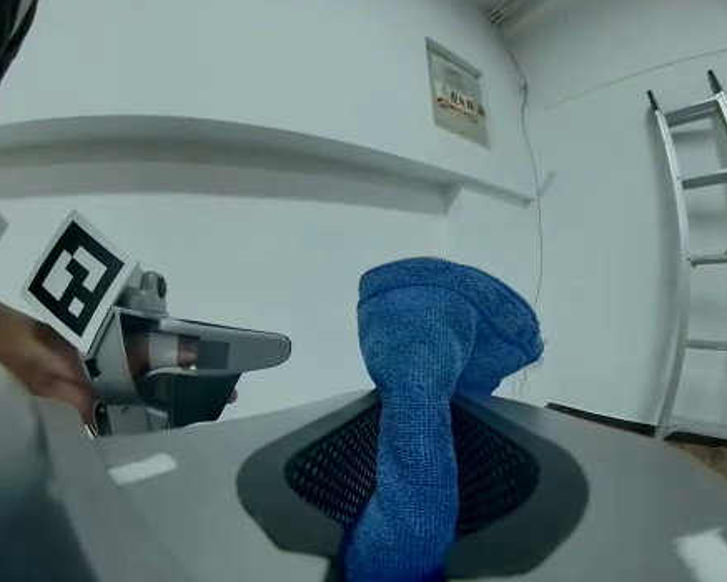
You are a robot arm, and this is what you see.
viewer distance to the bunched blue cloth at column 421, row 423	8.8cm
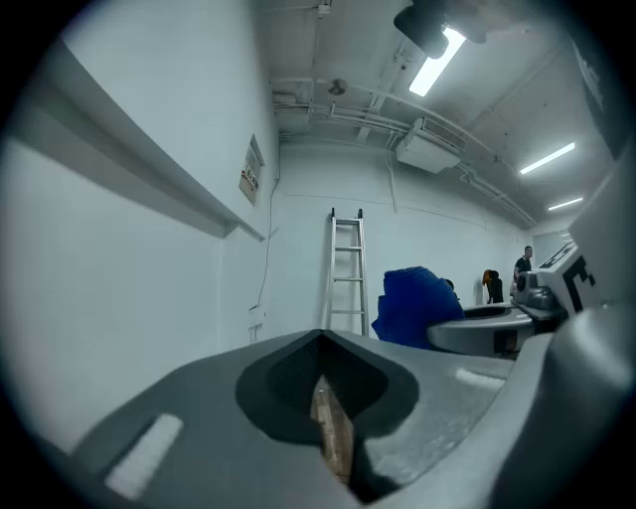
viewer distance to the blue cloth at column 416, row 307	12.7cm
